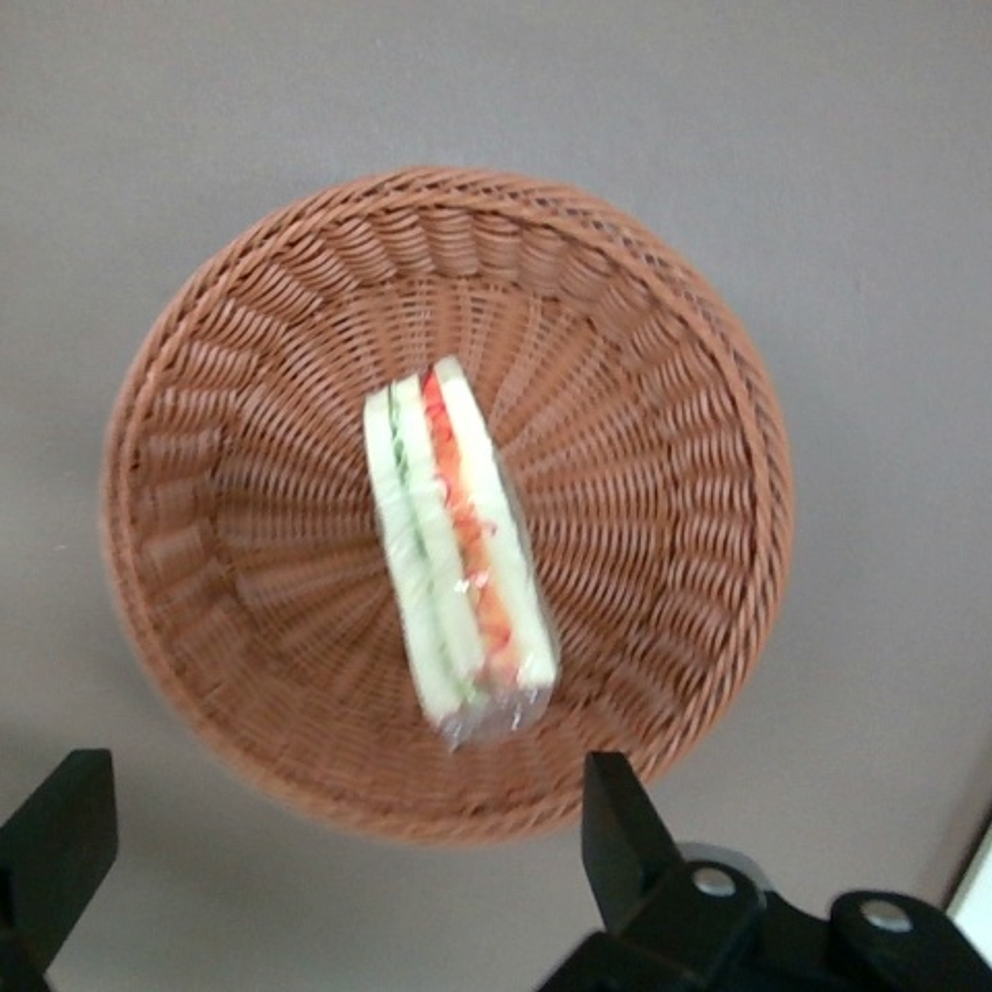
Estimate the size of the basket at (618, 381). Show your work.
Actual span ≈ 28.8 cm
Edges: (104, 505), (790, 505)
Span in the image = 790 - 104 = 686 px
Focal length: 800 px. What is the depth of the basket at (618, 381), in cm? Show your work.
Distance = focal length * actual span / span in the image = 800 * 28.8 / 686 = 33.6 cm
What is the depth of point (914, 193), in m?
0.355
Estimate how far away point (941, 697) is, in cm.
39.8
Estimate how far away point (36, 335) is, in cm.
38.8
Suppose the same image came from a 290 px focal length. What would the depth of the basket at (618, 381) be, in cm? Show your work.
Distance = focal length * actual span / span in the image = 290 * 28.8 / 686 = 12.2 cm
